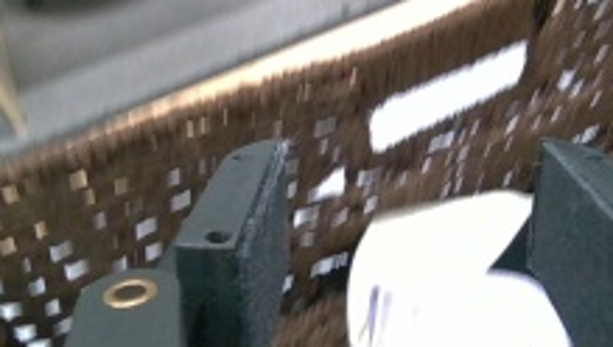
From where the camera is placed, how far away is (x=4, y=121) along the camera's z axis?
4.575ft

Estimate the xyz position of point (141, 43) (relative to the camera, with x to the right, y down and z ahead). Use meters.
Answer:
(-0.417, -0.332, 1.566)

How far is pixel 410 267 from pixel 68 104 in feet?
4.395

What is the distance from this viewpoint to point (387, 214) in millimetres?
255

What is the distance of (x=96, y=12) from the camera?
1.701 m

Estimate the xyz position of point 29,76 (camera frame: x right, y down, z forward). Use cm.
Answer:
(-67.8, -23.9, 153.2)

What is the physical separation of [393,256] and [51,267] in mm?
125

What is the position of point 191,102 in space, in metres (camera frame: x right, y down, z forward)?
(-0.036, -0.023, 0.196)

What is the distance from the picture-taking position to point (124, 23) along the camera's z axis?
1.642 metres

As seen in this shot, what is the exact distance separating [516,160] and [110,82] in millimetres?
1330

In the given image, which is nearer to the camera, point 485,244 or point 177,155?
point 177,155

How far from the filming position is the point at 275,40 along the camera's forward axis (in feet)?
4.883

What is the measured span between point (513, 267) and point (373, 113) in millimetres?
81

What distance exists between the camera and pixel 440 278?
23.1 cm

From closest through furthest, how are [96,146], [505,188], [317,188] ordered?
[96,146] → [317,188] → [505,188]

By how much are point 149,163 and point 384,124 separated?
3.50 inches

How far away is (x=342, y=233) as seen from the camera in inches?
9.91

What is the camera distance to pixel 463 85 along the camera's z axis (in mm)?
239

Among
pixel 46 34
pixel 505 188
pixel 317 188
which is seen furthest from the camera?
pixel 46 34

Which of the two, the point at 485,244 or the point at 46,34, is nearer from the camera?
the point at 485,244

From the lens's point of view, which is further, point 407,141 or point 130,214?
point 407,141

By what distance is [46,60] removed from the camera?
1.574m
